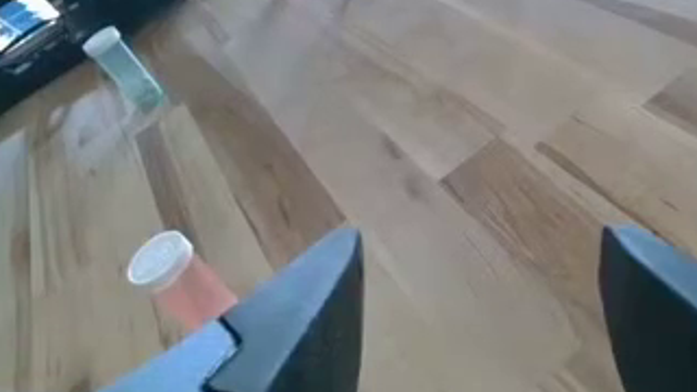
### Is the spot at pixel (412,336) less than 20 centimetres away from where the picture was taken?
no

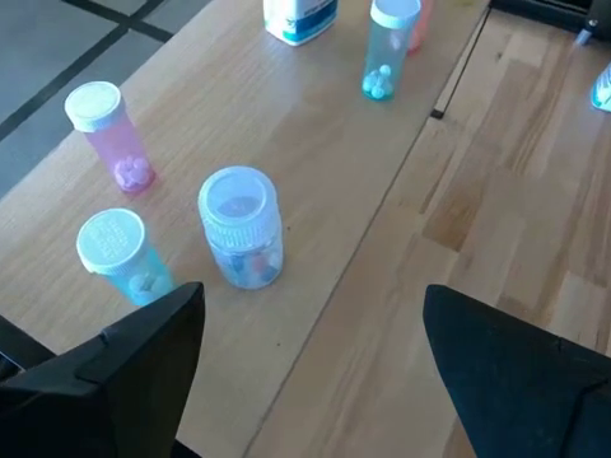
### Is the spot at pixel (153,420) less than 5 centimetres away from where the picture was taken?
no

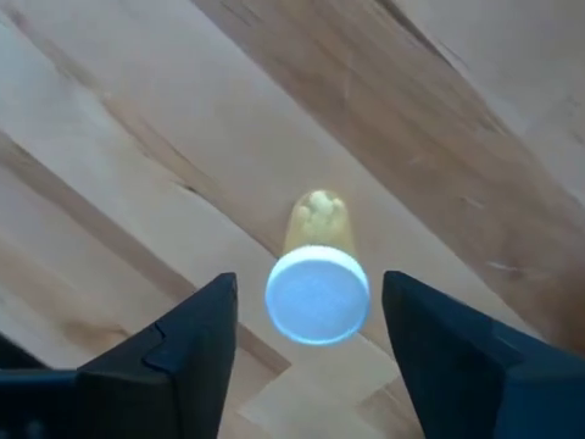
### Is the spot at pixel (423,357) less than 10 centimetres away from where the picture was taken?
yes

